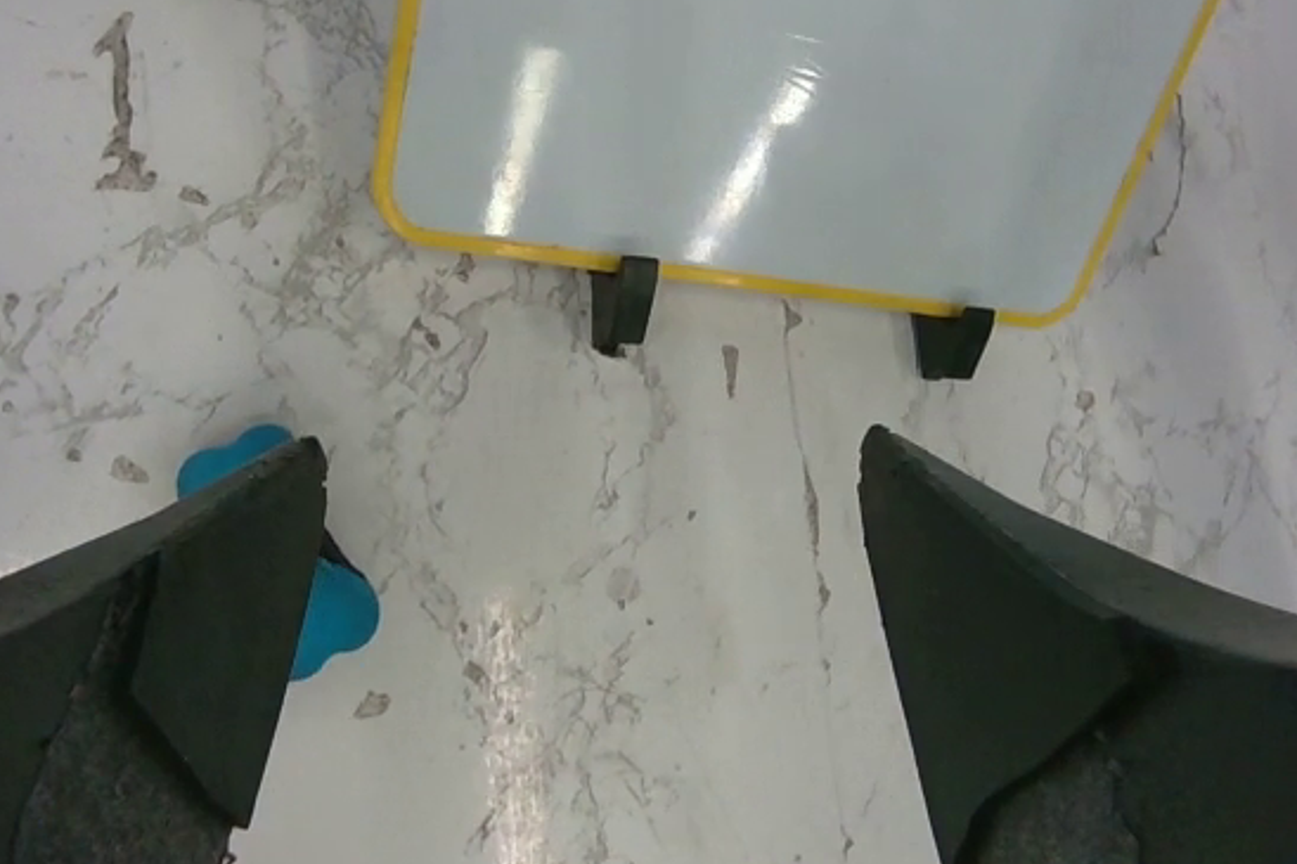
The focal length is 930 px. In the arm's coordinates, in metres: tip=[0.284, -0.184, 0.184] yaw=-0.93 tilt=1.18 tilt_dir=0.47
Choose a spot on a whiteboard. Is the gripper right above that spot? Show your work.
Whiteboard: at (810, 34)
Where the gripper would land: (403, 531)
Offset right in the picture ≈ 0.112 m
Offset up in the picture ≈ 0.160 m
Picture right, in the arm's axes = (cos(yaw), sin(yaw)) = (cos(-0.93), sin(-0.93)) = (0.598, -0.802)
Picture up, in the arm's axes = (-sin(yaw), cos(yaw)) = (0.802, 0.598)
Move = offset right × picture right + offset up × picture up = 0.112 × (0.598, -0.802) + 0.160 × (0.802, 0.598) = (0.195, 0.006) m
Goal = tip + move = (0.284, -0.184) + (0.195, 0.006) = (0.479, -0.178) m
Length of the move = √(0.195² + 0.006²) = 0.195 m
Lined up (within 0.02 m)? 0.195 ≥ 0.02, so no
